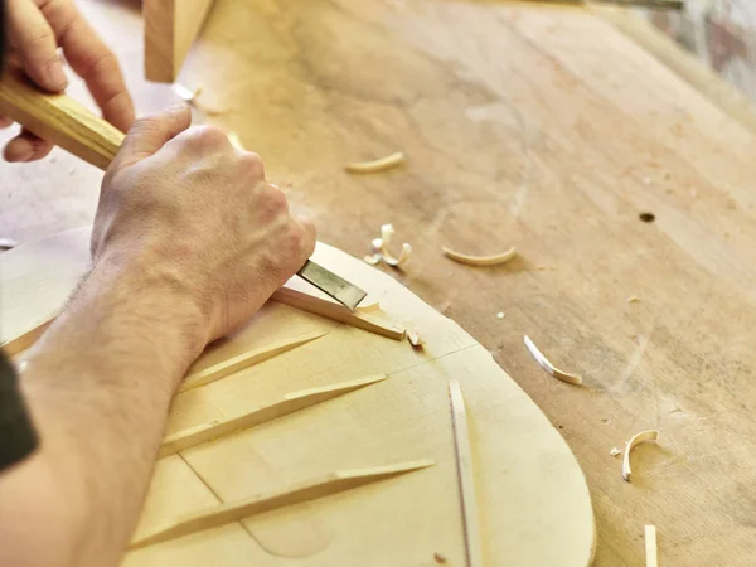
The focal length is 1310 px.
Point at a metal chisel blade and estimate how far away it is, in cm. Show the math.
Position in the image: (333, 285)
Edges: (303, 267), (360, 300)
Size in pixels = sqrt((360 - 303)**2 + (300 - 267)**2) = 66 px
Real size ~ 3.2 cm
Depth = focal length * real size / size in pixels = 1310 * 3.2 / 66 = 63.5 cm
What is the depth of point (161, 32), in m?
0.778
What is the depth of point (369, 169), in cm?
76.4
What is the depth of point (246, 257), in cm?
61.6
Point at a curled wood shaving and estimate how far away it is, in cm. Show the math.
Position in the image: (480, 258)
Edges: (444, 255), (513, 257)
Size in pixels = sqrt((513 - 444)**2 + (257 - 255)**2) = 69 px
Real size ~ 3.8 cm
Depth = focal length * real size / size in pixels = 1310 * 3.8 / 69 = 72.1 cm
